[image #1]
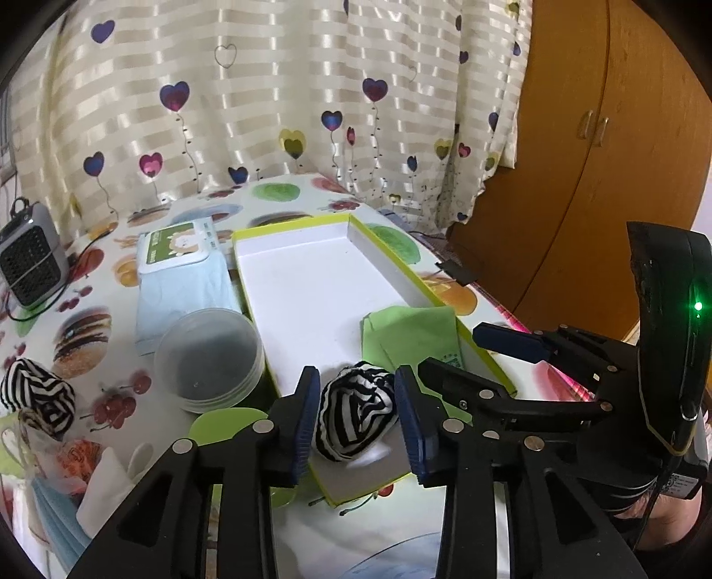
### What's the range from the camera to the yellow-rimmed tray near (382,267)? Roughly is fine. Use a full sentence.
The yellow-rimmed tray near (382,267) has a depth from the camera of 30 centimeters.

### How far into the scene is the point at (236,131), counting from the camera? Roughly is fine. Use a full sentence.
From the viewpoint of this photo, the point at (236,131) is 43 centimeters away.

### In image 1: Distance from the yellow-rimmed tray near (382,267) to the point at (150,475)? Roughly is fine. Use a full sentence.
The real-world distance between the point at (150,475) and the yellow-rimmed tray near (382,267) is approximately 28 centimeters.

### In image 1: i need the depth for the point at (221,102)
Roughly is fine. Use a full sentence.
Along the camera's viewing axis, the point at (221,102) is 37 centimeters out.

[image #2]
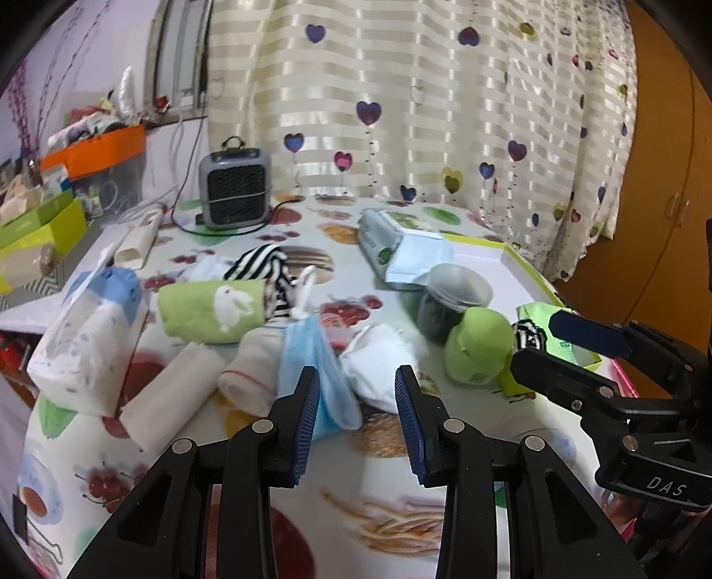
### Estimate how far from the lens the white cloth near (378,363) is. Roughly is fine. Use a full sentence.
In camera coordinates, the white cloth near (378,363) has a depth of 19 centimeters.

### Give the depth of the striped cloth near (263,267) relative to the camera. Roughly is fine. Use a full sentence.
In camera coordinates, the striped cloth near (263,267) has a depth of 24 centimeters.

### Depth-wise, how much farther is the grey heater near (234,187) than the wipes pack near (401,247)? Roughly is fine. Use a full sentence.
Taking the wipes pack near (401,247) as the reference, the grey heater near (234,187) is farther away by 6 centimeters.

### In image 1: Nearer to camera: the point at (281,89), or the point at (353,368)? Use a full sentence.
The nearer to the camera, of the point at (281,89) and the point at (353,368), is the point at (353,368).

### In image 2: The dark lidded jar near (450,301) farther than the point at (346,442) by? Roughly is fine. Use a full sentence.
The range offset of the dark lidded jar near (450,301) beyond the point at (346,442) is 6 centimeters.

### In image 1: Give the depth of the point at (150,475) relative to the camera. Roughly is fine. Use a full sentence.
From where the picture was taken, the point at (150,475) is about 5 centimeters away.

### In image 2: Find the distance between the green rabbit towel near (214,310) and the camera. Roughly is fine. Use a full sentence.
The estimated depth of the green rabbit towel near (214,310) from the camera is 21 centimeters.

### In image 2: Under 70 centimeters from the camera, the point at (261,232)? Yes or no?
Yes

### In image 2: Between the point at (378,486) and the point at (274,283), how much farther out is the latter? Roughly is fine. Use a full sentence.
Along the optical axis, the point at (274,283) lies beyond the point at (378,486) by 8 centimeters.

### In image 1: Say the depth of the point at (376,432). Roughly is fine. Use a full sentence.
The z-distance from the camera to the point at (376,432) is 17 centimeters.

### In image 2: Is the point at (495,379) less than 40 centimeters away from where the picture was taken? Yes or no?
Yes

